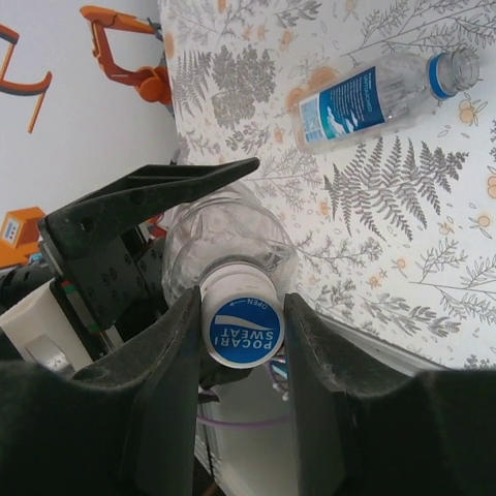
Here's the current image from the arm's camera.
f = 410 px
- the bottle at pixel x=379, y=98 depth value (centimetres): 29
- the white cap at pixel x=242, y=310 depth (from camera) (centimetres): 14
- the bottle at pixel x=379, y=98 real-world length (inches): 6
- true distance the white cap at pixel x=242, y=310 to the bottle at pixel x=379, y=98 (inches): 9
